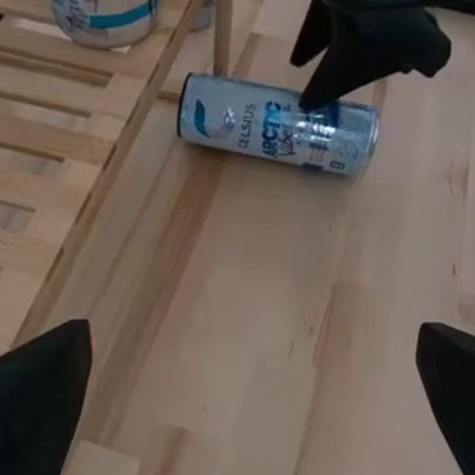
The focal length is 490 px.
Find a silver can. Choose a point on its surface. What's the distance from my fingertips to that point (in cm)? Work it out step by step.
Where the fingertips would meet: pixel (267, 349), depth ≈ 11.0 cm
Silver can: pixel (104, 17), depth ≈ 21.6 cm
Forward = object depth - fingertip depth = 21.6 - 11.0 = 10.6 cm
Right of the fingertips ≈ -6.3 cm
Down from the fingertips ≈ -13.0 cm
Straight-line distance = √(forward² + right² + down²) = √(10.6² + (-6.3)² + (-13.0)²) = 17.9 cm
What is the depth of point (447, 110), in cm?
46.4
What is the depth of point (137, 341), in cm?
33.9
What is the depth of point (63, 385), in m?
0.089
